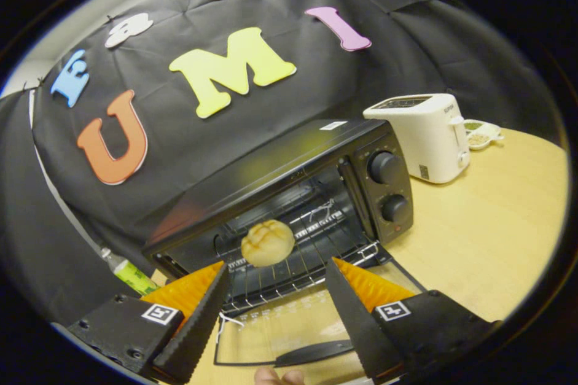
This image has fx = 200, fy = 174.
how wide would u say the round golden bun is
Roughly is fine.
~0.07 m
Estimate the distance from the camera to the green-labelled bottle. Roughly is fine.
~0.32 m
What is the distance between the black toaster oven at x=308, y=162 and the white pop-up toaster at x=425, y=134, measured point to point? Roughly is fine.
~0.22 m
